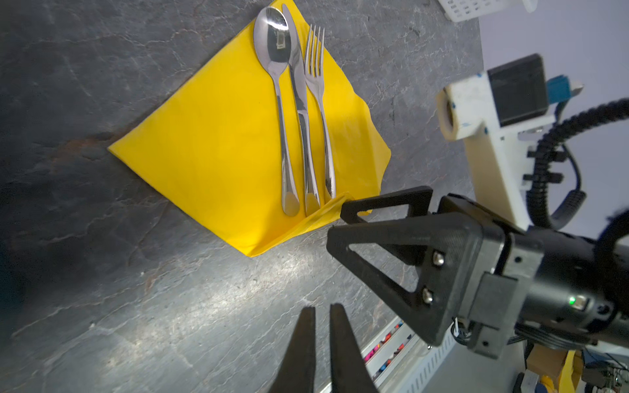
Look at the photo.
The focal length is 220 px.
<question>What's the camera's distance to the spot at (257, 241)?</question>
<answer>The camera is 18.6 cm from the spot at (257, 241).</answer>
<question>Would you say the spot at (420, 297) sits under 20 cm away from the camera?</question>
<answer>yes</answer>
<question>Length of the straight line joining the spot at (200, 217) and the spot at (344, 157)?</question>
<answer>Roughly 15.1 cm.</answer>
